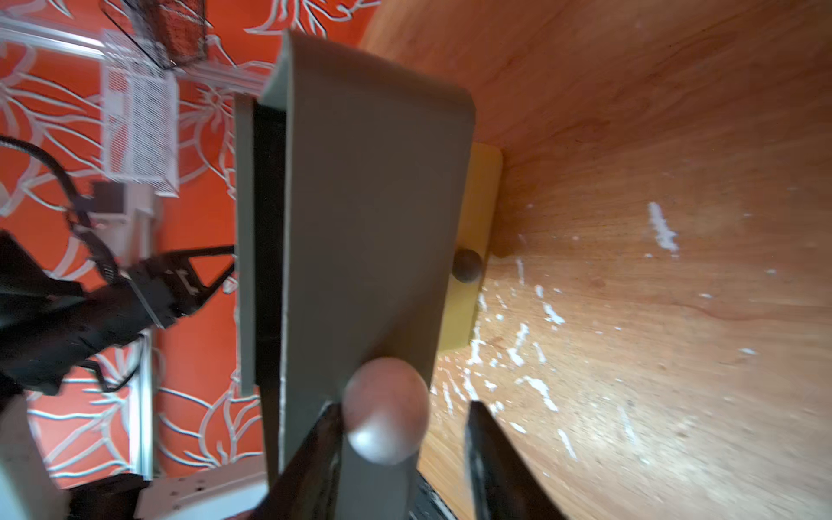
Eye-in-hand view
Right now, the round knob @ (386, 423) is 1.5 centimetres from the gripper tips.
